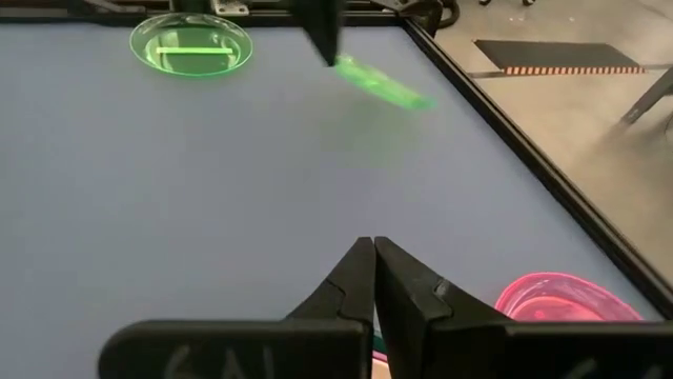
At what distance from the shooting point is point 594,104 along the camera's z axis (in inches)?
88.04

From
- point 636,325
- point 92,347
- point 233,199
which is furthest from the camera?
point 233,199

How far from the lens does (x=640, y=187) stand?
1816mm

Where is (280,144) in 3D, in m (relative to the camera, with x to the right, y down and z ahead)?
(-0.065, -0.051, 0.377)

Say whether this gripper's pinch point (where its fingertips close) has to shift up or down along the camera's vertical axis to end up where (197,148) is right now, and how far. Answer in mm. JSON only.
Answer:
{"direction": "up", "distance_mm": 62}

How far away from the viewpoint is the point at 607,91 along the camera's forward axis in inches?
93.84

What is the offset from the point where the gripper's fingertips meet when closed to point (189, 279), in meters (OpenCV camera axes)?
(-0.128, 0.051, 0.157)

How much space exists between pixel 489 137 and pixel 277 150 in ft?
0.91

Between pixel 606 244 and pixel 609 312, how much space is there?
83mm

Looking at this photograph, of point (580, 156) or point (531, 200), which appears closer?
point (531, 200)

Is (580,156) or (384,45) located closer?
(384,45)

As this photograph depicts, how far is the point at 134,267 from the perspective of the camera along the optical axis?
0.26m

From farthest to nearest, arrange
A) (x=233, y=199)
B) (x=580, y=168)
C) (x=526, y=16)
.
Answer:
(x=526, y=16) > (x=580, y=168) > (x=233, y=199)

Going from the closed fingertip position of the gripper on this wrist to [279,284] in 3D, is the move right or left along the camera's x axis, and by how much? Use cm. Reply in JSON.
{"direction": "left", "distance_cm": 5.9}

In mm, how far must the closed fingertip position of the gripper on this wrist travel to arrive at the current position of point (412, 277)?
34

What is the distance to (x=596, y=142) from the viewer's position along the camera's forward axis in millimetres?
1990

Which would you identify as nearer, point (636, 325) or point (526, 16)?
point (636, 325)

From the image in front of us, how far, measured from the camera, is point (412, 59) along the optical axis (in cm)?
54.8

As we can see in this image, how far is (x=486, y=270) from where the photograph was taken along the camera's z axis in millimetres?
314

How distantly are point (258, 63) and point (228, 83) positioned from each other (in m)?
0.06

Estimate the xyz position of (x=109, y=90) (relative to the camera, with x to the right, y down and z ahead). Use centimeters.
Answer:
(-26.5, -11.6, 39.0)

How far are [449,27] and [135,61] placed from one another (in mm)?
2654

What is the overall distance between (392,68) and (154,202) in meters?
0.38

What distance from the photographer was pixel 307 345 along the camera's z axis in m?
0.04

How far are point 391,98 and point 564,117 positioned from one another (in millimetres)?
2129

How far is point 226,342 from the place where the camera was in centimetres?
3.5

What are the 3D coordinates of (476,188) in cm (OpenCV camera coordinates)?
(15.5, -0.2, 38.1)
